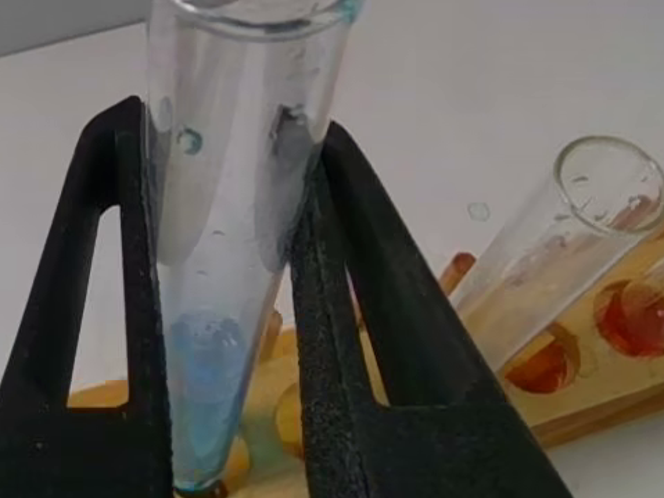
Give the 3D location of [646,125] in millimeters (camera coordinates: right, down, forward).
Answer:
(126, -52, 399)

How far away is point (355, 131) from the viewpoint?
37.7cm

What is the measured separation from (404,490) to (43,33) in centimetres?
33.5

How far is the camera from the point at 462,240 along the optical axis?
0.363m

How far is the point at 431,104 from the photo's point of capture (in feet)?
1.274

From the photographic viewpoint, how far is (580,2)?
42.4 centimetres

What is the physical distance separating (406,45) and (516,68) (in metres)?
0.047

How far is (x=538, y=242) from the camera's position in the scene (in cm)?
17.0

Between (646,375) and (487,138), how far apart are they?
0.500 ft

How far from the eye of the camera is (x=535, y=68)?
0.405 m

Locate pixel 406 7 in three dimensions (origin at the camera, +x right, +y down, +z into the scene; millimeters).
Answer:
(33, -109, 410)

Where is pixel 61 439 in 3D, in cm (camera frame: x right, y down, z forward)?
(-2.4, 1.7, 7.9)

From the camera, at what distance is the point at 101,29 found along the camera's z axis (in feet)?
1.242

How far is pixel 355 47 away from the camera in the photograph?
396mm

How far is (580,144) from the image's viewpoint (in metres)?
0.164

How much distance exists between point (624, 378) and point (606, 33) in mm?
212
